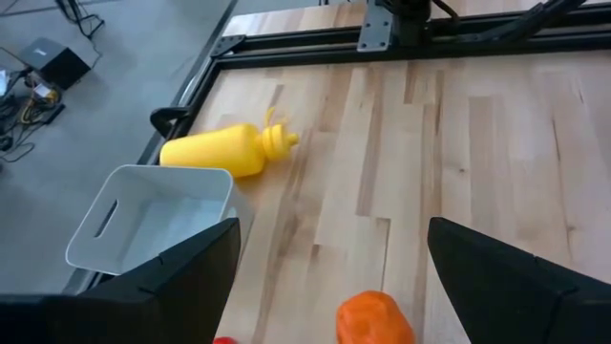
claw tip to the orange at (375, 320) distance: 190 millimeters.
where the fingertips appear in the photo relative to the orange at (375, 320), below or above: Above.
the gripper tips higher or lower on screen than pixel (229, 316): Higher.
